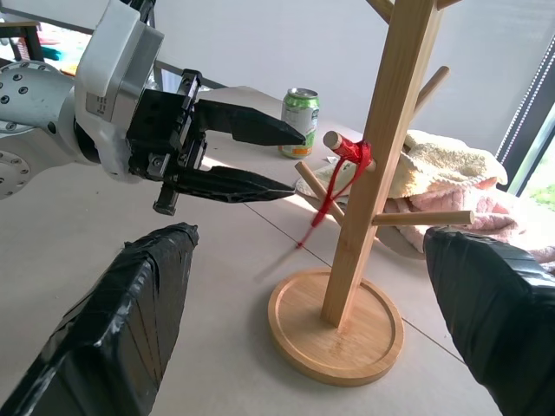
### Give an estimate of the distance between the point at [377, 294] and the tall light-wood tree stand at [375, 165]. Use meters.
0.188 m

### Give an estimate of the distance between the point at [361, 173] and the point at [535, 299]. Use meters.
0.165 m

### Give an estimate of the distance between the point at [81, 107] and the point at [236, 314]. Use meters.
0.234 m

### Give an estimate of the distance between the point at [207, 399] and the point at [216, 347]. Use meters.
0.046 m

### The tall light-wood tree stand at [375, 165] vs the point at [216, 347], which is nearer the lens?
the tall light-wood tree stand at [375, 165]

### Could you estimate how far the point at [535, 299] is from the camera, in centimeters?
6.0 cm

